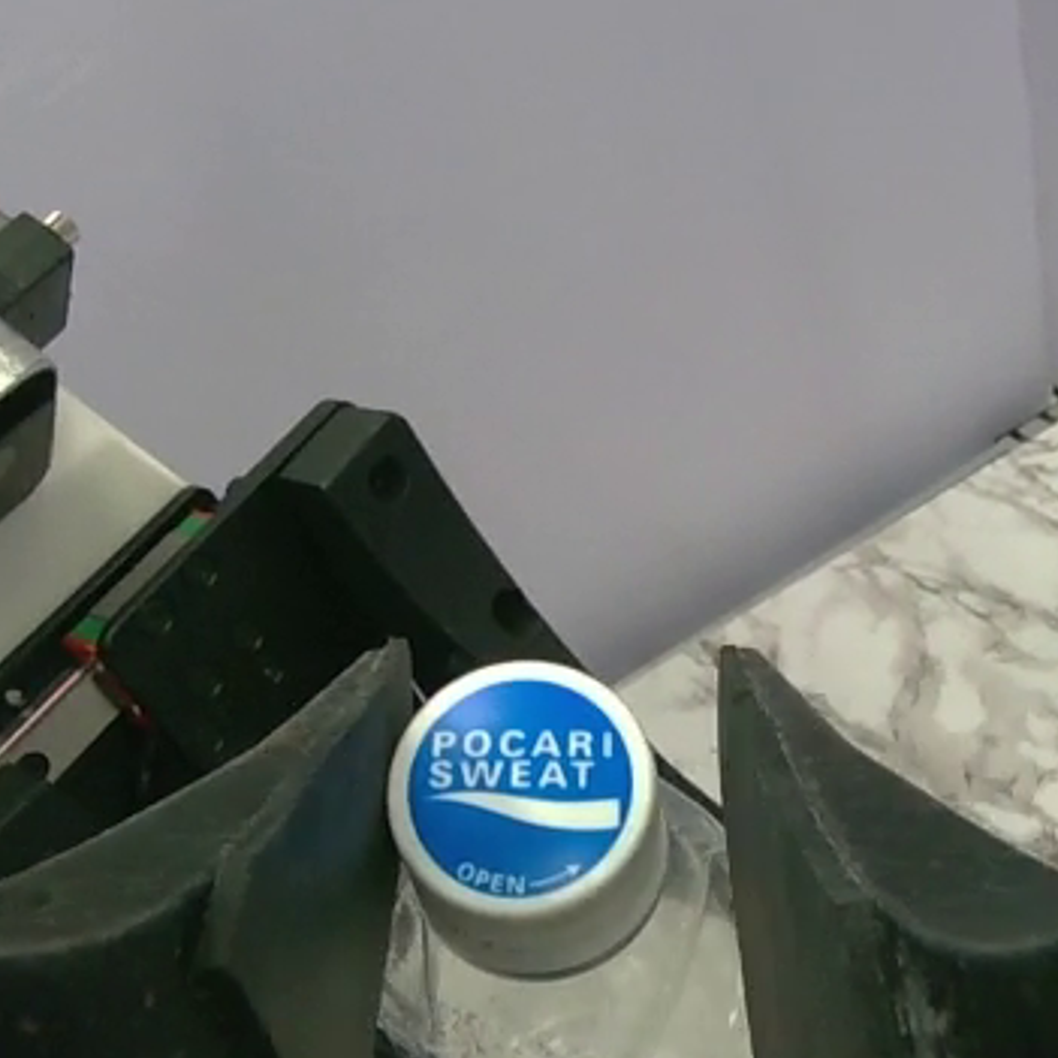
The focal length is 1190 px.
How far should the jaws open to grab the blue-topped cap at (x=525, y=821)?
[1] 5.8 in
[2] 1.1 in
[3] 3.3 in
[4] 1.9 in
[2] 1.1 in
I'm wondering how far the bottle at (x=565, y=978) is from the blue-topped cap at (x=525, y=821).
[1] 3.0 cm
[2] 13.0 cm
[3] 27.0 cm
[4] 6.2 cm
[1] 3.0 cm
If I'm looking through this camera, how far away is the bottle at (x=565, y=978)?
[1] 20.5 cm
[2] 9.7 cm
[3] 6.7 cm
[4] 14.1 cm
[4] 14.1 cm
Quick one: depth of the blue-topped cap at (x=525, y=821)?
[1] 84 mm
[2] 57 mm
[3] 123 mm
[3] 123 mm
